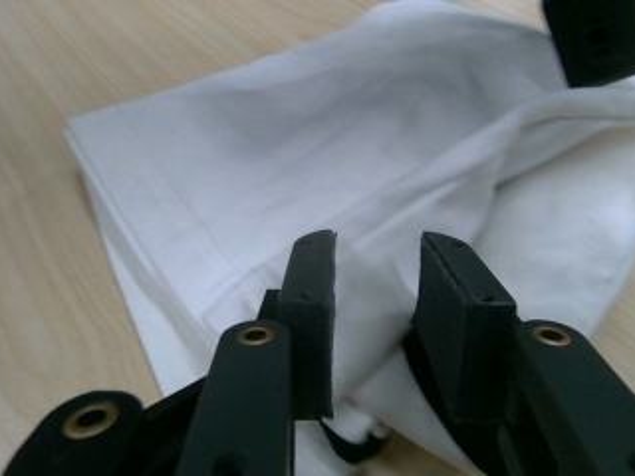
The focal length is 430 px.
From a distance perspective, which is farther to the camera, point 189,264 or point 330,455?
point 189,264

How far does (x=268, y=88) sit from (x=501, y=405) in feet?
0.529

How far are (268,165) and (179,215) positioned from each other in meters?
0.038

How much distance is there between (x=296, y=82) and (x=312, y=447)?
15.1 cm

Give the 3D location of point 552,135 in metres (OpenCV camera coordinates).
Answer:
(0.078, -0.034, 0.140)

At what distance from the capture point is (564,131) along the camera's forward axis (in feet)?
0.456

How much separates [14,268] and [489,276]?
162mm

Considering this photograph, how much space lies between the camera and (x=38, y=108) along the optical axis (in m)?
0.215

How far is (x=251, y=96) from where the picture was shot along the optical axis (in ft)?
0.623

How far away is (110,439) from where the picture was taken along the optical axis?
0.180ft

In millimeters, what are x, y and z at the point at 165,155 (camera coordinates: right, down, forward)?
(-59, -32, 172)

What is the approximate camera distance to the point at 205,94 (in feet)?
0.627

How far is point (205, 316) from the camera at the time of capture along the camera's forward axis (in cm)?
12.1

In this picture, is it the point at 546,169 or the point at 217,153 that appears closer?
the point at 546,169

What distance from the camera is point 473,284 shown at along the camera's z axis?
7.6cm

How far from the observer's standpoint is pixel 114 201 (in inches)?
6.29

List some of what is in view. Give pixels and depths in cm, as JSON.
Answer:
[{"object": "cloth", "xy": [314, 127], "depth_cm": 17.6}]

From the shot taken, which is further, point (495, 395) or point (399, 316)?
point (399, 316)
